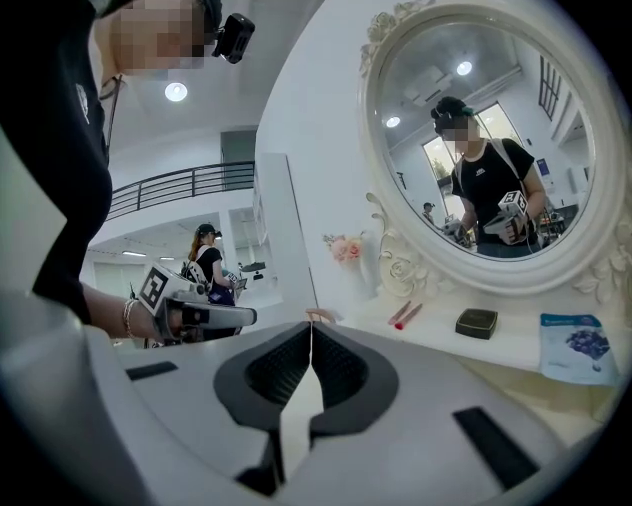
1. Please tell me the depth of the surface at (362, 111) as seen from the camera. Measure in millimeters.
Roughly 319 mm from the viewpoint.
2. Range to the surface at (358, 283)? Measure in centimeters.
It's 47.0 cm away.
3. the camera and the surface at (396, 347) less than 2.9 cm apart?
no
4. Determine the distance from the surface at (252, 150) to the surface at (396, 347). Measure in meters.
Looks like 4.907 m.
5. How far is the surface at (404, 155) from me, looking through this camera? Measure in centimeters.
The depth is 31.0 cm.
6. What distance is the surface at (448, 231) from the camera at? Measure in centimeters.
Close to 26.4 cm.
